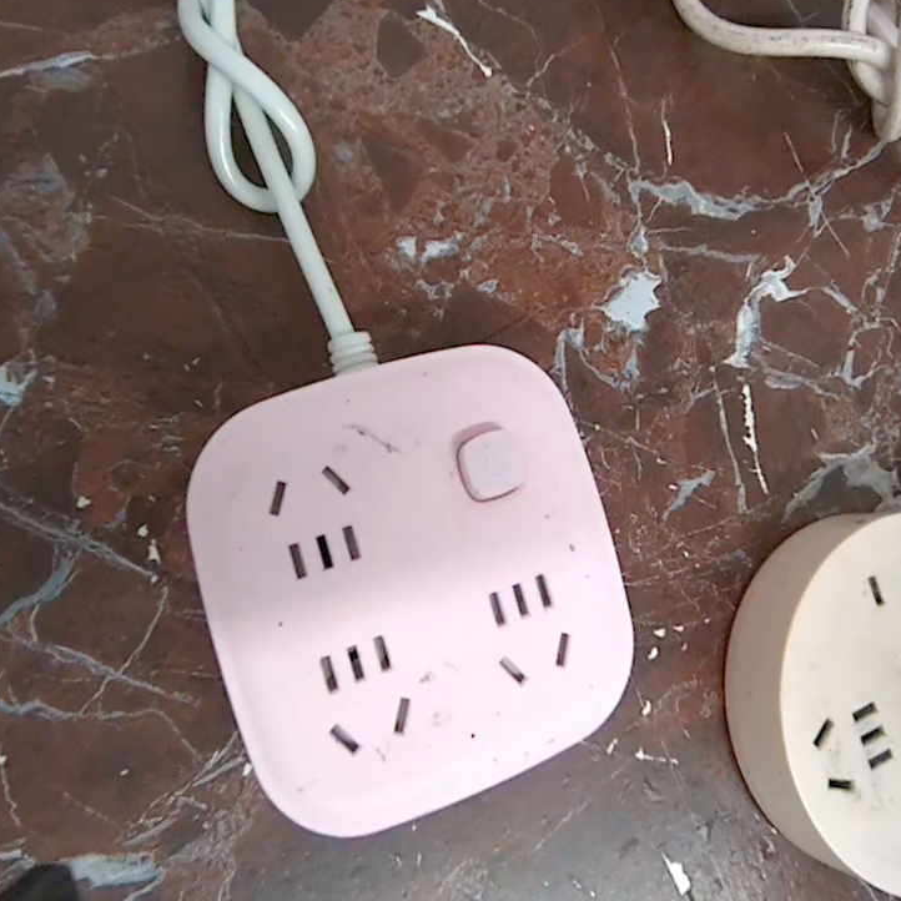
> Tell me if the pink adapter near (407, 569) would slide into a 62 mm opening without touching the sides. Answer yes or no.
no
> Give the depth of the round beige power strip relative to the camera. I need it in mm. A rough figure will do.
238
